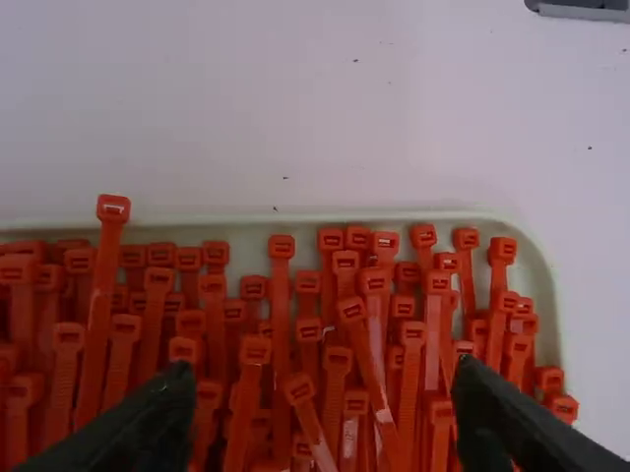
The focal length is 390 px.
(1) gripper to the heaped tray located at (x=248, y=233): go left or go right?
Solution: left
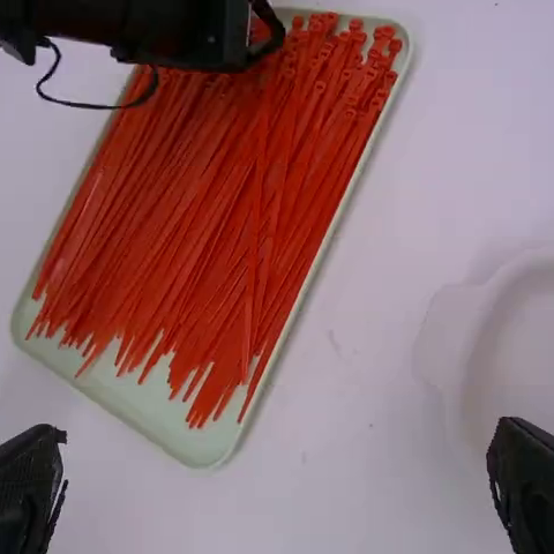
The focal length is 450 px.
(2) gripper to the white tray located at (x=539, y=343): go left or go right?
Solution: right
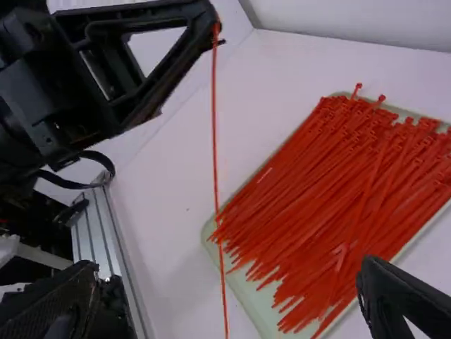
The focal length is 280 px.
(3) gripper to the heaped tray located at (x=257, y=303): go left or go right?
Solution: right
